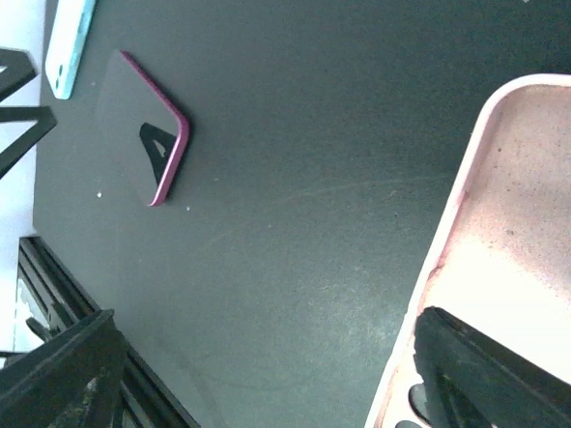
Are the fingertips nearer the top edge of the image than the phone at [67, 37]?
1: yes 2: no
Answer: 2
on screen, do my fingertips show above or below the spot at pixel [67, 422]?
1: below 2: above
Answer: 2
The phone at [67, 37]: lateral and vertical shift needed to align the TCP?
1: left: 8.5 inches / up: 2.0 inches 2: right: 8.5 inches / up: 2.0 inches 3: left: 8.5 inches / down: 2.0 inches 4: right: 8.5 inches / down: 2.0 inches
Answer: 1
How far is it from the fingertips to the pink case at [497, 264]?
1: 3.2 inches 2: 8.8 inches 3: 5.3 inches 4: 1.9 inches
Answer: 1
